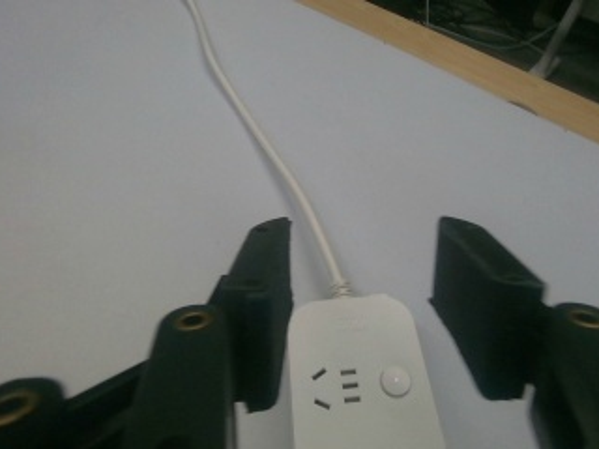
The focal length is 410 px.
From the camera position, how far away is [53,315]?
0.240m

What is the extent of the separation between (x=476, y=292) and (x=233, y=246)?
0.207 m

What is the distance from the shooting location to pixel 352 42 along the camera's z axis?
0.419 meters

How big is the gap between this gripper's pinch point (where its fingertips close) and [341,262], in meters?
0.154

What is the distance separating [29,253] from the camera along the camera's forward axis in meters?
0.263

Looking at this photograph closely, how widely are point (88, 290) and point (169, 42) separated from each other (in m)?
0.272

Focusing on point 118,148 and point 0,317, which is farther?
point 118,148

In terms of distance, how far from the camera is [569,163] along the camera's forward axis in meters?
0.325

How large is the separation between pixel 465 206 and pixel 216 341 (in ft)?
0.886

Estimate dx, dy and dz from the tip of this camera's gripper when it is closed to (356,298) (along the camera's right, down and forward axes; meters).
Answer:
(0.016, 0.033, 0.104)

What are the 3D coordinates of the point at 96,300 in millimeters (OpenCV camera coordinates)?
(-120, 45, 246)

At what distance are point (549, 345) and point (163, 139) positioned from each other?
12.36 inches

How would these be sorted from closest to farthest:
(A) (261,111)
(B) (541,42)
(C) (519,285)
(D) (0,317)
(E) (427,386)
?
(C) (519,285) → (E) (427,386) → (D) (0,317) → (A) (261,111) → (B) (541,42)

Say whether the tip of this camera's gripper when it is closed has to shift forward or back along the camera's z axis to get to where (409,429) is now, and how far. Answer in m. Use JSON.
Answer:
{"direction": "forward", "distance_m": 0.066}

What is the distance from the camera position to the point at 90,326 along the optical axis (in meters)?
0.236

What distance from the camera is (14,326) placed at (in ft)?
0.772

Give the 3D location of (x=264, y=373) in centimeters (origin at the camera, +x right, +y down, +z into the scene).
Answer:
(-0.6, 2.8, 7.6)

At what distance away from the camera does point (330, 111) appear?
0.353 meters

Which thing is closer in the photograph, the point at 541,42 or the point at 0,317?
the point at 0,317

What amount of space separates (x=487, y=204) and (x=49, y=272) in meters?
0.300

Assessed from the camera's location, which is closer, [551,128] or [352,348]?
[352,348]

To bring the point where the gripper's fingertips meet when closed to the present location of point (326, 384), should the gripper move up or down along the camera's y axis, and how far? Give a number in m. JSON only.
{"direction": "down", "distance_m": 0.069}

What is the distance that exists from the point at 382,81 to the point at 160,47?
0.716ft

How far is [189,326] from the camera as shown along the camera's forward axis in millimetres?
69

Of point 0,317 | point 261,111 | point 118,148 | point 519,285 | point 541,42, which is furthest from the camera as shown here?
point 541,42

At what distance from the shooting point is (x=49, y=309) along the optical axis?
242 millimetres

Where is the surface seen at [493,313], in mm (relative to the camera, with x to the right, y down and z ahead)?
(36, 16, 73)
